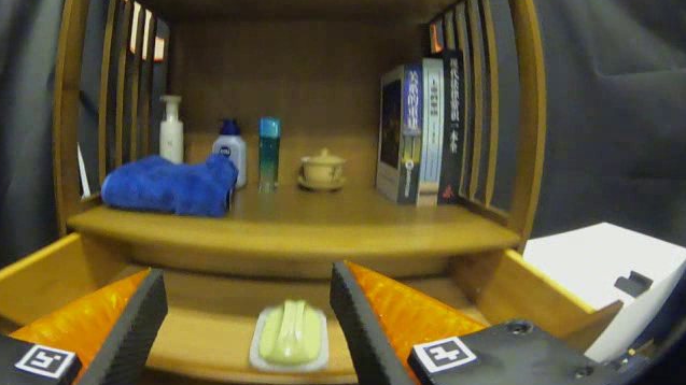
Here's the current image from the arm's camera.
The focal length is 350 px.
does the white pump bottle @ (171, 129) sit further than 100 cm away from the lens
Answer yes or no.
no
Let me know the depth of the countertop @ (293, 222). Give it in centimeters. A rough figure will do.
approx. 46 cm
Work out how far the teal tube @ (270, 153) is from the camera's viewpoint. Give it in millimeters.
approx. 631 mm
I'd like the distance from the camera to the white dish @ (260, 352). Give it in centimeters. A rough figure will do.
approx. 32 cm
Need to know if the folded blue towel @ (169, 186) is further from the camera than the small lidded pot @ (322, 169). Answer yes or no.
no
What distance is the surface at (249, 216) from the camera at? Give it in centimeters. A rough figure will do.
approx. 47 cm
